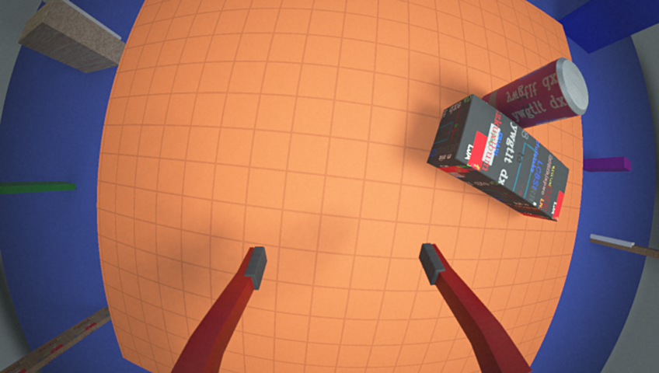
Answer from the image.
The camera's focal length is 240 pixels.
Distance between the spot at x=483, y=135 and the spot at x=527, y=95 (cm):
6.2
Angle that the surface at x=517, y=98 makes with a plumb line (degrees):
0
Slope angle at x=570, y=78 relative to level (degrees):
0
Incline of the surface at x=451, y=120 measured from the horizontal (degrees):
90
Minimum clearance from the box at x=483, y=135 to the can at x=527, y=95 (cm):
0.5
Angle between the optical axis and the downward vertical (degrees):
2
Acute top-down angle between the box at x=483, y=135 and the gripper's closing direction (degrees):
23
